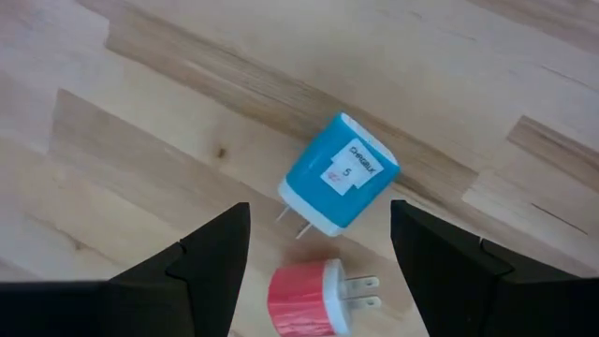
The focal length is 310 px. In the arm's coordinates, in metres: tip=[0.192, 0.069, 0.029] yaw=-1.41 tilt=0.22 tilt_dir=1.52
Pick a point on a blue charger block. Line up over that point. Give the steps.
Blue charger block: pixel (346, 168)
Where the gripper would land: (331, 204)
Offset right in the image ≈ 0.006 m
Offset up in the image ≈ 0.015 m
Image right, in the arm's axes = (cos(yaw), sin(yaw)) = (cos(-1.41), sin(-1.41)) = (0.160, -0.987)
Image up, in the arm's axes = (-sin(yaw), cos(yaw)) = (0.987, 0.160)
Move = offset right * image right + offset up * image up = 0.006 * (0.160, -0.987) + 0.015 * (0.987, 0.160) = (0.016, -0.004) m
Target = tip + move = (0.192, 0.069) + (0.016, -0.004) = (0.208, 0.065) m
Length of the move = sqrt(0.016^2 + (-0.004)^2) = 0.016 m
Lined up to begin with (within 0.02 m)? 0.016 < 0.02, so yes
